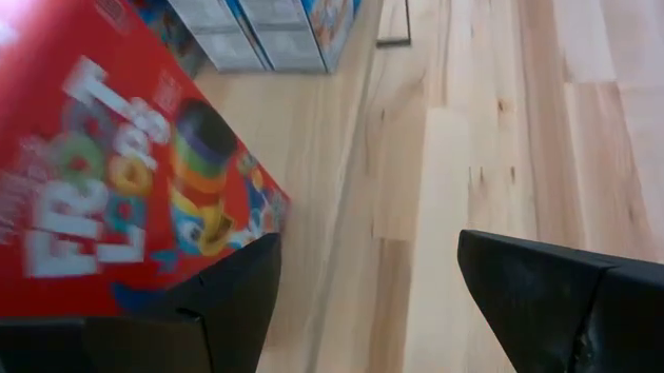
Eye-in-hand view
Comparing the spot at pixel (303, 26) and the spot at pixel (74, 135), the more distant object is the spot at pixel (303, 26).
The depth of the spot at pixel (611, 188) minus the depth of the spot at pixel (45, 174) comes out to 20.9 cm.
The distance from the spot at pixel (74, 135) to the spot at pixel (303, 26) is 14.2 cm.
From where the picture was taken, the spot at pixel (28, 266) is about 6.3 cm away.
